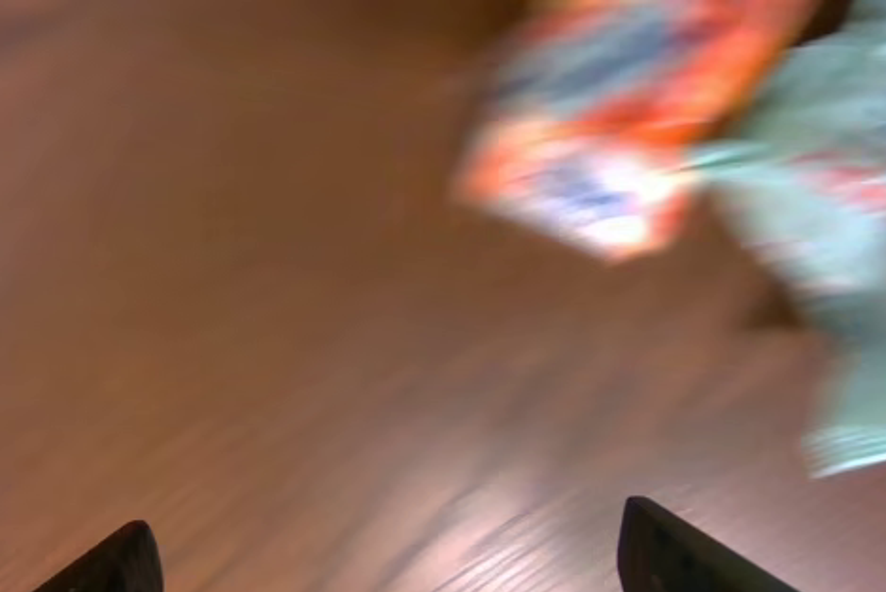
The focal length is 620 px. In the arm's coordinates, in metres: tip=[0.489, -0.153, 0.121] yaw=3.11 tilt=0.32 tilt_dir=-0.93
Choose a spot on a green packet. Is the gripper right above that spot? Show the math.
Green packet: at (841, 171)
Where the gripper would land: (447, 375)
Offset right in the picture ≈ 0.095 m
Offset up in the picture ≈ 0.065 m
Picture right, in the arm's axes = (cos(yaw), sin(yaw)) = (cos(3.11), sin(3.11)) = (-1.000, 0.032)
Picture up, in the arm's axes = (-sin(yaw), cos(yaw)) = (-0.032, -1.000)
Move = offset right · picture right + offset up · picture up = 0.095 · (-1.000, 0.032) + 0.065 · (-0.032, -1.000) = (-0.097, -0.062) m
Target = tip + move = (0.489, -0.153) + (-0.097, -0.062) = (0.392, -0.215) m
Distance to move = √((-0.097)² + (-0.062)²) = 0.115 m
Lined up (within 0.02 m)? 0.115 ≥ 0.02, so no
